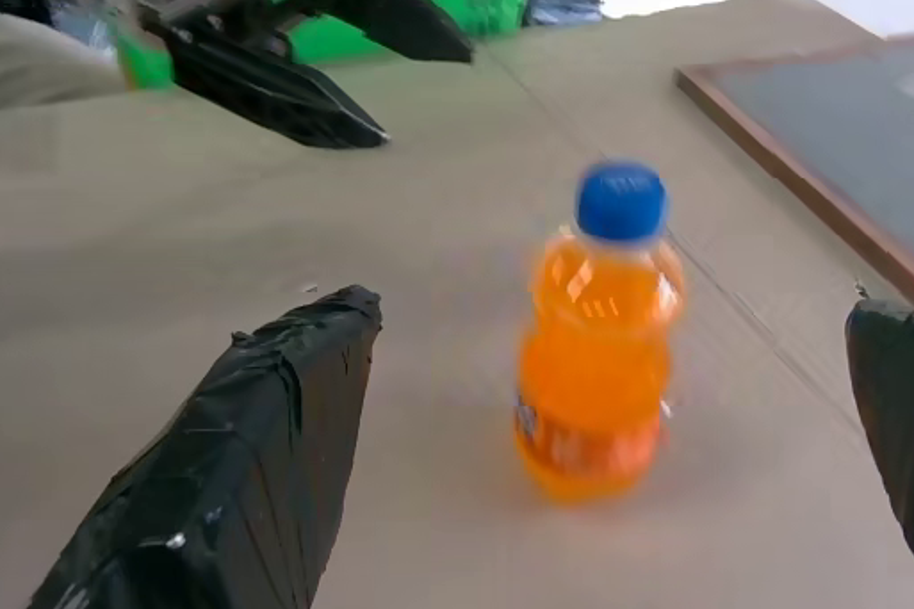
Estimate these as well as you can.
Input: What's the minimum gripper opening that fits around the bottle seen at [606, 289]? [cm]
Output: Approximately 4.8 cm.
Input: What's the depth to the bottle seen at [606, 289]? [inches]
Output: Approximately 8.9 in.
